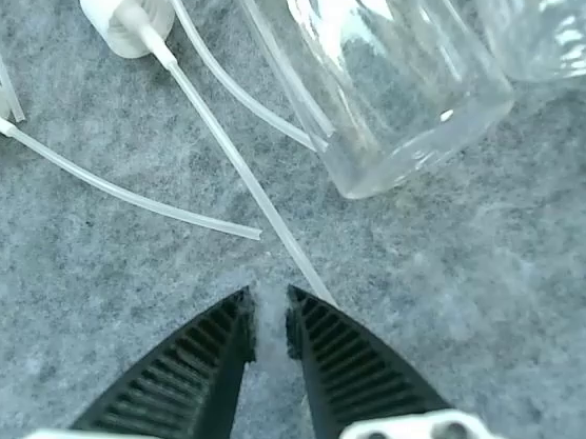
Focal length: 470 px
Operator: what is distance of pixel (x=275, y=138) to the camera
(Unit: mm) Answer in a sentence.
Robot: The estimated depth of pixel (x=275, y=138) from the camera is 138 millimetres.
Operator: How much distance separates the camera from the counter seen at (x=487, y=321)? (Unit: mm) Answer in a sentence.
Robot: The image puts the counter seen at (x=487, y=321) at a depth of 123 millimetres.
Operator: Please give distance of the thin dip tube seen at (x=225, y=147) from the counter seen at (x=487, y=321). (Unit: mm) Answer in a sentence.
Robot: The counter seen at (x=487, y=321) lies at a distance from the thin dip tube seen at (x=225, y=147) of about 86 millimetres.
Operator: Estimate the distance between the camera and the thin dip tube seen at (x=225, y=147). (Unit: mm) Answer in a sentence.
Robot: In this image, the depth of the thin dip tube seen at (x=225, y=147) is roughly 142 millimetres.
Operator: how far between pixel (x=501, y=383) and pixel (x=242, y=98)
(Unit: mm) Answer in a sentence.
Robot: Measured in 3D, the distance from pixel (x=501, y=383) to pixel (x=242, y=98) is 104 millimetres.
Operator: Pixel (x=501, y=383) — depth? (Unit: mm) Answer in a sentence.
Robot: The distance from the camera to pixel (x=501, y=383) is 122 millimetres.
Operator: Depth of pixel (x=242, y=98) from the viewer? (Unit: mm) Answer in a sentence.
Robot: From where the picture was taken, pixel (x=242, y=98) is about 141 millimetres away.
